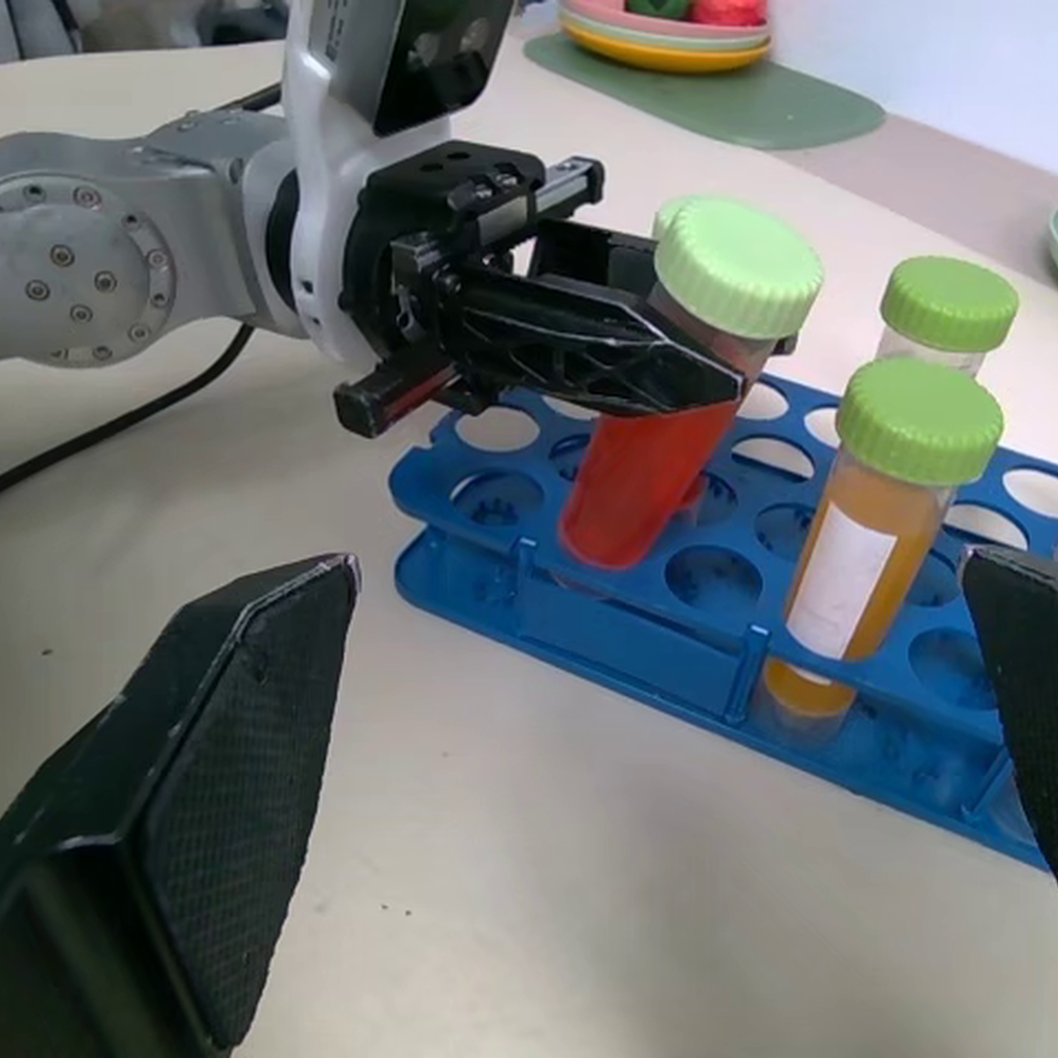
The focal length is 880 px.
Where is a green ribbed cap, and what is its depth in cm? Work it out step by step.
Pixel: (915, 419)
Edge pixels: (845, 396), (994, 446)
Size in the image = sqrt((994 - 845)**2 + (446 - 396)**2) = 157 px
Actual size ~ 3.2 cm
Distance from the camera = focal length * actual size / size in the image = 880 * 3.2 / 157 = 17.9 cm
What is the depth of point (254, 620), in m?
0.074
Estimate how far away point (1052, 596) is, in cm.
8.3
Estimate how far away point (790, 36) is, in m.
0.748
